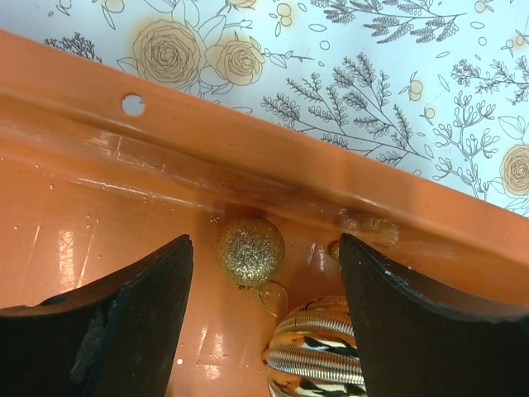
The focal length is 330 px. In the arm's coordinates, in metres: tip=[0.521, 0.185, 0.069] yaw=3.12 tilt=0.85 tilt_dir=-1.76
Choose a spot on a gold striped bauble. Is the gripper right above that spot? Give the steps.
Gold striped bauble: at (318, 348)
Where the gripper would land: (258, 239)
Offset right in the image ≈ 0.025 m
Offset up in the image ≈ -0.050 m
Image right, in the arm's axes = (cos(yaw), sin(yaw)) = (cos(3.12), sin(3.12)) = (-1.000, 0.022)
Image up, in the arm's axes = (-sin(yaw), cos(yaw)) = (-0.022, -1.000)
Move = offset right × image right + offset up × image up = 0.025 × (-1.000, 0.022) + (-0.050) × (-0.022, -1.000) = (-0.024, 0.051) m
New position = tip + move = (0.521, 0.185) + (-0.024, 0.051) = (0.497, 0.236) m
Length of the move = √((-0.024)² + 0.051²) = 0.056 m
Lined up (within 0.02 m)? 0.056 ≥ 0.02, so no
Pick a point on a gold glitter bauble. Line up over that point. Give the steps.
Gold glitter bauble: at (250, 251)
Where the gripper would land: (258, 239)
Offset right in the image ≈ -0.005 m
Offset up in the image ≈ -0.005 m
Image right, in the arm's axes = (cos(yaw), sin(yaw)) = (cos(3.12), sin(3.12)) = (-1.000, 0.022)
Image up, in the arm's axes = (-sin(yaw), cos(yaw)) = (-0.022, -1.000)
Move = offset right × image right + offset up × image up = -0.005 × (-1.000, 0.022) + (-0.005) × (-0.022, -1.000) = (0.005, 0.005) m
New position = tip + move = (0.521, 0.185) + (0.005, 0.005) = (0.526, 0.190) m
Length of the move = √(0.005² + 0.005²) = 0.007 m
Lined up before the move (within 0.02 m)? 0.007 < 0.02, so yes
